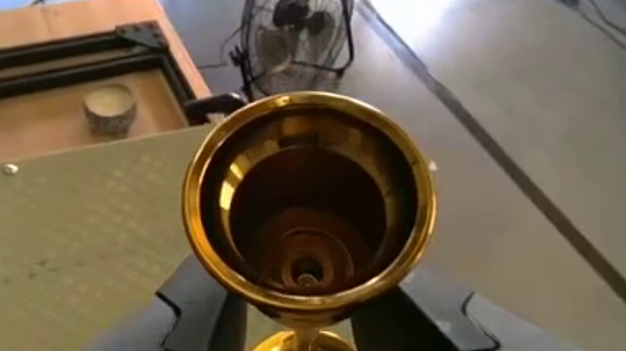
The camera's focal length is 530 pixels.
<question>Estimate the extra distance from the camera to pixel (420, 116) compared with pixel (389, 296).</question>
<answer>approx. 78.0 inches</answer>
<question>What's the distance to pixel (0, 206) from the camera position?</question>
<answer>approx. 14.0 inches</answer>
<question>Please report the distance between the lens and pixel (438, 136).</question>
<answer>approx. 79.0 inches</answer>
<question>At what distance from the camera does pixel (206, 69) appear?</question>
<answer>approx. 77.0 inches</answer>
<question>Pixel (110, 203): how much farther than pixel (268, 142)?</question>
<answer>approx. 11.5 inches</answer>
